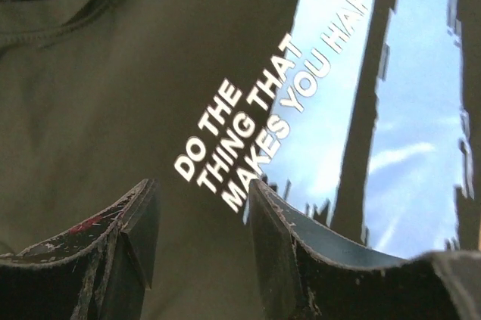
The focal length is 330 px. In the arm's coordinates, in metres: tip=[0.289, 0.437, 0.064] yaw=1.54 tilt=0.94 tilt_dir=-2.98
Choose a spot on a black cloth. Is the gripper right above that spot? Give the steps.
Black cloth: at (110, 38)
Spot straight below the gripper: (221, 179)
Offset right in the image ≈ -0.069 m
Offset up in the image ≈ 0.087 m
Image right, in the arm's axes = (cos(yaw), sin(yaw)) = (cos(1.54), sin(1.54)) = (0.031, 1.000)
Image up, in the arm's axes = (-sin(yaw), cos(yaw)) = (-1.000, 0.031)
Move = offset right · image right + offset up · image up = -0.069 · (0.031, 1.000) + 0.087 · (-1.000, 0.031) = (-0.089, -0.066) m
New position = tip + move = (0.289, 0.437) + (-0.089, -0.066) = (0.200, 0.371) m
Length of the move = √((-0.089)² + (-0.066)²) = 0.111 m
Lined up (within 0.02 m)? 0.111 ≥ 0.02, so no
